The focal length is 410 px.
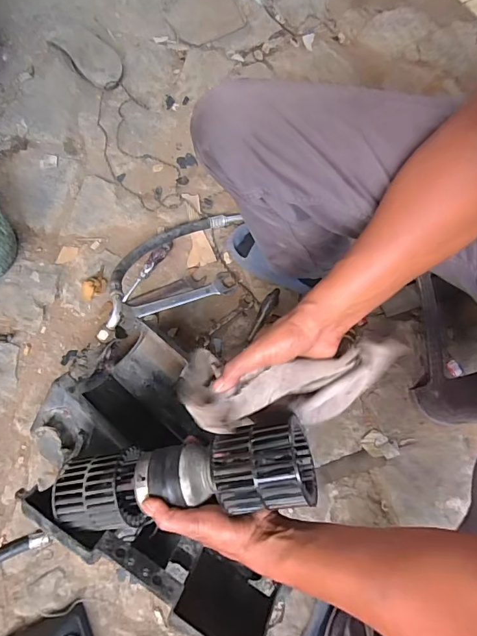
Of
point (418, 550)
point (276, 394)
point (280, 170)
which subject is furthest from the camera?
point (276, 394)

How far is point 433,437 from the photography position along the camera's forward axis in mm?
804

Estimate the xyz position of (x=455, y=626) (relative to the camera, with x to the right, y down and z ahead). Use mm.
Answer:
(140, 200, 313)

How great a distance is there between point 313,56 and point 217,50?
0.805 feet

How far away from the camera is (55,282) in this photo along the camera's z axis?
2.753 feet

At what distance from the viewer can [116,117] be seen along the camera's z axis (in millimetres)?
898

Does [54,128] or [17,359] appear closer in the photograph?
[17,359]

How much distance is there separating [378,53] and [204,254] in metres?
0.670

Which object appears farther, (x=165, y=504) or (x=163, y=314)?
(x=163, y=314)

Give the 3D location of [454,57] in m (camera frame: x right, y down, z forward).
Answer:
(0.511, -0.627, 0.942)

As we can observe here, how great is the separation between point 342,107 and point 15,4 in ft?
3.467

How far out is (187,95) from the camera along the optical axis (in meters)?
0.941

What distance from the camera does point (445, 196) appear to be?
0.372 metres

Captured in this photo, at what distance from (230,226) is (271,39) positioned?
531 mm

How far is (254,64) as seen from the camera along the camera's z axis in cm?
95.5

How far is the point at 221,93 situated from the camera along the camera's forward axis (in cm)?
40.2

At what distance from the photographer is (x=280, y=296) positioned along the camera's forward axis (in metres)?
0.842

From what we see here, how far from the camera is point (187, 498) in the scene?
1.482 ft

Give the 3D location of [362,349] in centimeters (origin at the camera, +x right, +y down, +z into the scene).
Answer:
(13.1, 2.9, 46.1)

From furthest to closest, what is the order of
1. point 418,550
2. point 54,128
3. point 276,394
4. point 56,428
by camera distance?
point 54,128 → point 56,428 → point 276,394 → point 418,550

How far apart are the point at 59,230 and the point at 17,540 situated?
60.3 centimetres

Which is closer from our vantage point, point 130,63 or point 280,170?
point 280,170

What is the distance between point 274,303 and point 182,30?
75.8cm
